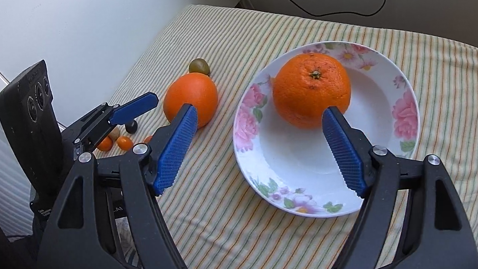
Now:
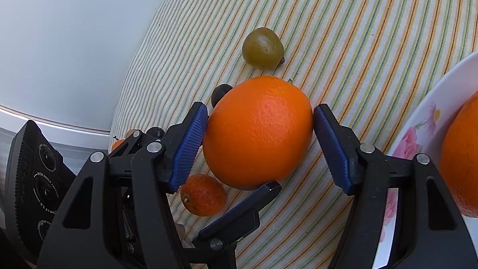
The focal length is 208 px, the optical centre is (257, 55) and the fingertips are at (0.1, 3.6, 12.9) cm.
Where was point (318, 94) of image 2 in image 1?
[224, 88]
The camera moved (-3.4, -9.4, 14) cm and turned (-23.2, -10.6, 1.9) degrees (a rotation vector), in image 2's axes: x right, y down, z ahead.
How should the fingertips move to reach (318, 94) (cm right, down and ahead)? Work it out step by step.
Match in image 1: (224, 88)
Lens distortion: small
Without the rotation = (224, 88) rotated by (23.2, 10.6, -1.9) degrees = (263, 3)
Disparity in y = 3 - 94 = -91 px
Pixels from centre = 3 - 55 = -52 px
Depth = (focal length * move down - pixels from centre * move ahead) / disparity = (208 * (-9.4) - (-52) * 14) / (-91) = (-1955.2 - (-728)) / (-91) = -1227.2 / (-91) = 13.5 cm
Right of the camera ≈ 4.1 cm
Down from the camera ≈ 2.6 cm
Offset = (right, down, depth) - fingertips = (4.1, 2.6, 13.5) - (0.1, 3.6, 12.9) = (4.0, -1.0, 0.6) cm
Between the fingers? maybe
